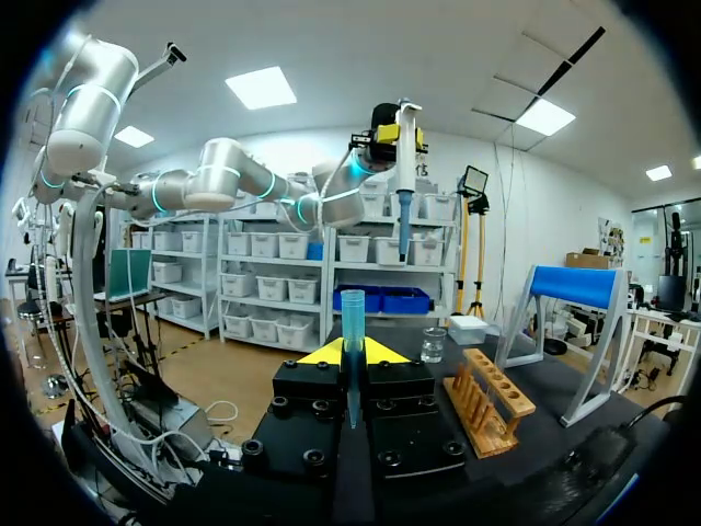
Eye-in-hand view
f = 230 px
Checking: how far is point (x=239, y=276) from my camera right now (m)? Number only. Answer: 2.09
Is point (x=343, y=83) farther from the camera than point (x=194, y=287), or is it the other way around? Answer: point (x=194, y=287)
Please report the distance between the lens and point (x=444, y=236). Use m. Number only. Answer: 2.32
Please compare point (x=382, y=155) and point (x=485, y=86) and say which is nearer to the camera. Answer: point (x=382, y=155)
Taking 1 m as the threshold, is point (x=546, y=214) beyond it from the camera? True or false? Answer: true
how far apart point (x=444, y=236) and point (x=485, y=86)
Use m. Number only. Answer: 1.64
